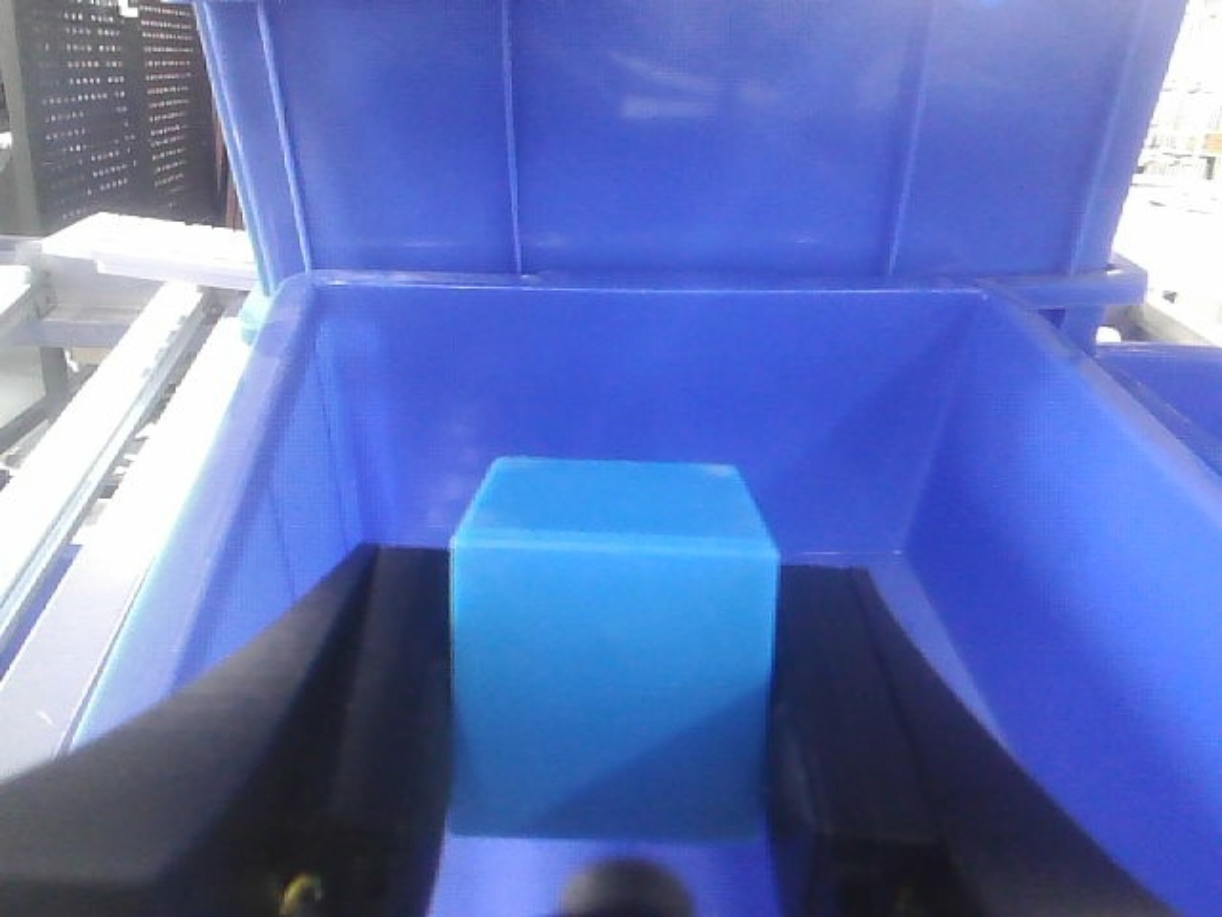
Prompt: Could you estimate how far the blue block @ (617,581) is from the camera? Tell me briefly.
Response: The distance between the lens and the blue block @ (617,581) is 10.1 centimetres.

Prompt: need width of the blue block @ (617,581)
Tell me briefly.
Response: To fit around the blue block @ (617,581), the fingers should spread 3.4 centimetres.

Prompt: Please compute the straight-line distance between the large blue bin @ (638,176) and the blue block @ (617,581). Tell me briefly.
Response: Straight-line distance, the large blue bin @ (638,176) to the blue block @ (617,581): 38.4 centimetres.

Prompt: Depth reading at the large blue bin @ (638,176)? Tell me briefly.
Response: Looking through the camera, the large blue bin @ (638,176) is about 46.0 centimetres away.

